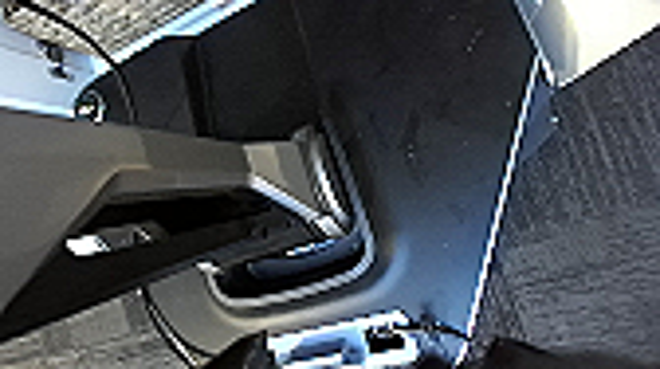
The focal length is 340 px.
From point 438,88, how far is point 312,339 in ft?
1.037

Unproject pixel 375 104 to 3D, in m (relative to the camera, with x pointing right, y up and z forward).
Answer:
(0.063, 0.097, 0.399)

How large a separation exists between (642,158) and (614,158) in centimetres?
3.7

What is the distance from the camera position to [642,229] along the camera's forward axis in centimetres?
55.7

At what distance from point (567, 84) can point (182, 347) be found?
73.3cm

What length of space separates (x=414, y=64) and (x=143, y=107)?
400 millimetres

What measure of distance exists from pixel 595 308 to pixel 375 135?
0.517 meters

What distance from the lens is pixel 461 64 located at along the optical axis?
370mm

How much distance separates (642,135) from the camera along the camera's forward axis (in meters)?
0.555

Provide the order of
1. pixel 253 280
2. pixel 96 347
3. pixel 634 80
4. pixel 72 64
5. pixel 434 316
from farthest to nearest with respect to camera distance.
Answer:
pixel 96 347 > pixel 72 64 > pixel 634 80 > pixel 253 280 > pixel 434 316

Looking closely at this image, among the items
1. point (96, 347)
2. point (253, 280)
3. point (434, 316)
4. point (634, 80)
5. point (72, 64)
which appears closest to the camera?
point (434, 316)

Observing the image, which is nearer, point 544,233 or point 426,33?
point 426,33

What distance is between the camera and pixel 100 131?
0.144 m

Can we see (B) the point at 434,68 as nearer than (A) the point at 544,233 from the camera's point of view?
Yes

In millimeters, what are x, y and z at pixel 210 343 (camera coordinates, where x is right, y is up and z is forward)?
(-140, -198, 434)

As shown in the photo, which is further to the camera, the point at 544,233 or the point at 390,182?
the point at 544,233

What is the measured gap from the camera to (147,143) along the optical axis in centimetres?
16.8

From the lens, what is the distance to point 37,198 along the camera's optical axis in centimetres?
11.4

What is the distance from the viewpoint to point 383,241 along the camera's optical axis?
14.88 inches

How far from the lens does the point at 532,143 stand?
40.7 cm

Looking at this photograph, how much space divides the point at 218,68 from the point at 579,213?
646 mm

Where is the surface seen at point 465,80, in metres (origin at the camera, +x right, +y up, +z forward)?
(0.156, 0.115, 0.368)

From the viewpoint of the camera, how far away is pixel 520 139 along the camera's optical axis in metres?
0.350
